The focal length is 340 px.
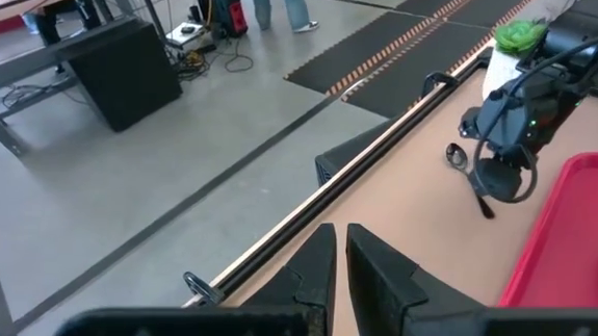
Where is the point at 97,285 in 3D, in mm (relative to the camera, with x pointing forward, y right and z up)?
(1605, -959, -559)

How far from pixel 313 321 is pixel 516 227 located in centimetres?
59.1

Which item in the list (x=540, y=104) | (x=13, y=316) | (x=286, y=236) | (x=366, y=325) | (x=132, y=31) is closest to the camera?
(x=366, y=325)

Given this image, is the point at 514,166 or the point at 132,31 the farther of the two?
the point at 132,31

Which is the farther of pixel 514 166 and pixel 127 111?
pixel 127 111

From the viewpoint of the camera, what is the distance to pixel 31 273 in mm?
1742

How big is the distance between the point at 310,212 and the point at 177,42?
2.855 metres

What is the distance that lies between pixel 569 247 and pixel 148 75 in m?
2.499

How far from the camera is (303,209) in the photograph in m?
0.592

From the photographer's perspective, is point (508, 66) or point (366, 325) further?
point (508, 66)

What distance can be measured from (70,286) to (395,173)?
5.679 feet

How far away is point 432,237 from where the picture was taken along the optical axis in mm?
531

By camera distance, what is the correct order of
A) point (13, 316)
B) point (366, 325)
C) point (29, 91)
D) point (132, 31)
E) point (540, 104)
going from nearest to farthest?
point (366, 325) < point (540, 104) < point (13, 316) < point (132, 31) < point (29, 91)

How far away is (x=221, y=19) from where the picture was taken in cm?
317.6

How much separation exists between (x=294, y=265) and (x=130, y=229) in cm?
200.1

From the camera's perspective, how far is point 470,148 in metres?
0.652

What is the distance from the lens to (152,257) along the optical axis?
5.448 feet

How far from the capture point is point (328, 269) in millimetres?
72

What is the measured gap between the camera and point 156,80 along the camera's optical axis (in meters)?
2.432

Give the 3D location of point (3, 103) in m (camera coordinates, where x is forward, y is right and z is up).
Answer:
(2.989, -2.539, 0.553)

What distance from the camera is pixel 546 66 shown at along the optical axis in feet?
1.240

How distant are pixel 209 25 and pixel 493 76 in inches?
118.69

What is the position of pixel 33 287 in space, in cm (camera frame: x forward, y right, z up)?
(167.3, -130.8, -59.1)
